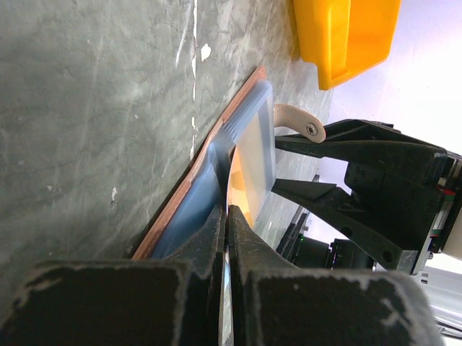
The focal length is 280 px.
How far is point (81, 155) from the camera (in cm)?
7.9
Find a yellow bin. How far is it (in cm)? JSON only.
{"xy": [345, 35], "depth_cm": 21.9}
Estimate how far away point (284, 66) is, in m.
0.241
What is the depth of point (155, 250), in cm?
11.9
